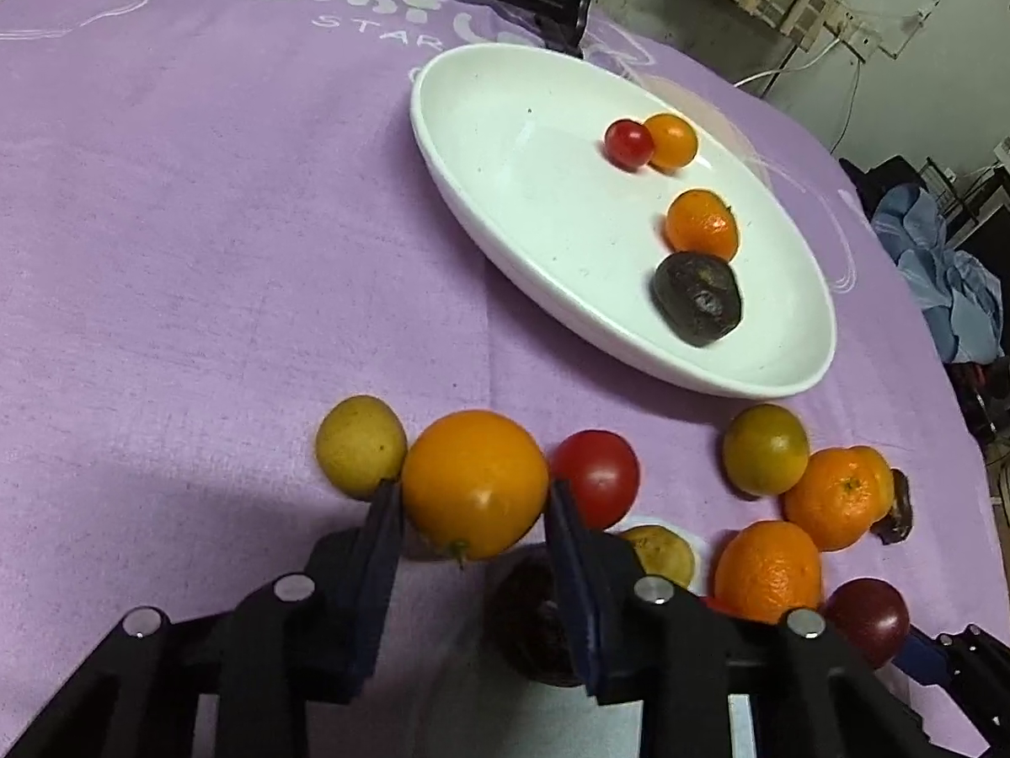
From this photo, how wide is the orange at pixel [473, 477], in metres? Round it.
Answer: Roughly 0.03 metres.
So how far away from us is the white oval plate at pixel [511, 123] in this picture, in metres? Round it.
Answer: Depth: 0.27 metres.
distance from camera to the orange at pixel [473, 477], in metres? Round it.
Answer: I'd estimate 0.11 metres.
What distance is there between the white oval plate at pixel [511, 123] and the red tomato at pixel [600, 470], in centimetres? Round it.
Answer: Around 21 centimetres.
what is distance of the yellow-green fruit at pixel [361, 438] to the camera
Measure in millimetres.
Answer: I'd estimate 129 millimetres.
